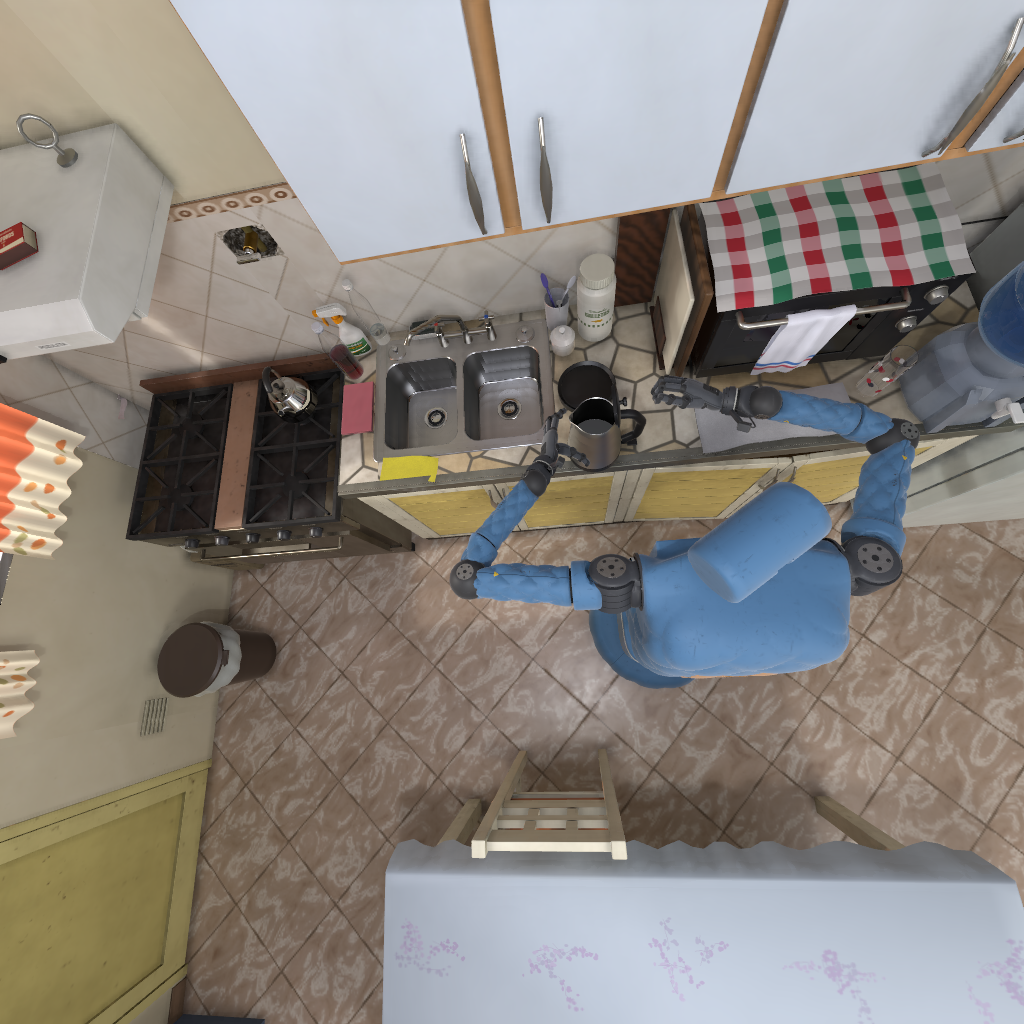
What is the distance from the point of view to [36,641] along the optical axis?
154.3 centimetres

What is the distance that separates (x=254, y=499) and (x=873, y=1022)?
2277 mm

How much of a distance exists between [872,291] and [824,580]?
2.368 ft

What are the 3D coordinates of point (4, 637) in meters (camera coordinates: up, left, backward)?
(-0.412, 1.667, -1.459)

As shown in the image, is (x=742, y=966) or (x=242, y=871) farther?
(x=242, y=871)

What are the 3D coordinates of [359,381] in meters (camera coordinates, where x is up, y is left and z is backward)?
(0.464, 0.543, -1.580)

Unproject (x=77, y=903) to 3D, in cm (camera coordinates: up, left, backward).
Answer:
(-141.4, 157.0, -160.4)

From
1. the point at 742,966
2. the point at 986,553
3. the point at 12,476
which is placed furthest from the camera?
the point at 986,553

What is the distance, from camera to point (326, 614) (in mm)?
2315

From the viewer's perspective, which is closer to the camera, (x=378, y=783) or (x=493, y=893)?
(x=493, y=893)

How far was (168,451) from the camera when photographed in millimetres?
1793

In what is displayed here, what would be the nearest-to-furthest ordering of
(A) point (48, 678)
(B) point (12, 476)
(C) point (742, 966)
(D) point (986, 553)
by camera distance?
(C) point (742, 966), (B) point (12, 476), (A) point (48, 678), (D) point (986, 553)

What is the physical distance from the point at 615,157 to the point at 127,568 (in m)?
2.287

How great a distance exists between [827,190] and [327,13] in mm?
1167

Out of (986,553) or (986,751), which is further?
(986,553)

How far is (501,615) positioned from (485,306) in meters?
1.380

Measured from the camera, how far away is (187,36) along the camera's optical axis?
818mm

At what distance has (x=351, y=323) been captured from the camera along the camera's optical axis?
1562mm

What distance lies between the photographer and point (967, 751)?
1764 millimetres

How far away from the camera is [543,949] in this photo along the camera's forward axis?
1.170 metres

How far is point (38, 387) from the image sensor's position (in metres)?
1.616

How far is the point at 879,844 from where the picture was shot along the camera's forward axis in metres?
1.400

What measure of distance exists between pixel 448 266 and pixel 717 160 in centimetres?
80.8
